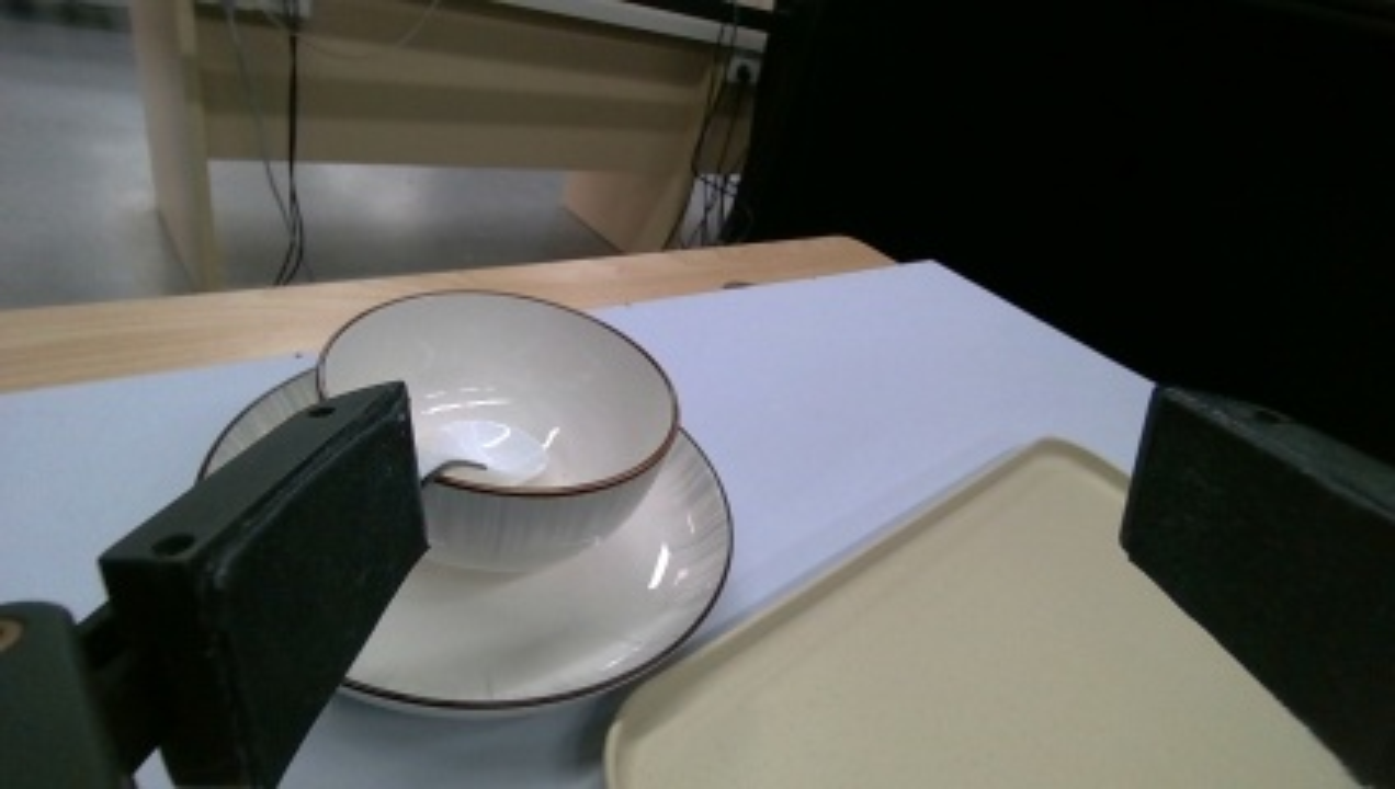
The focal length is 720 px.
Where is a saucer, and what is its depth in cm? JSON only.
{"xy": [491, 642], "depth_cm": 23.0}
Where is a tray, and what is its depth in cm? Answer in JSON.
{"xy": [982, 662], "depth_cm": 28.8}
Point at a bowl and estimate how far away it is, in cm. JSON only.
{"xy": [544, 399], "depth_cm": 28.4}
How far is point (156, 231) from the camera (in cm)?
164.7
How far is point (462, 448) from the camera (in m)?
0.26
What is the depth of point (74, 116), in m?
2.02
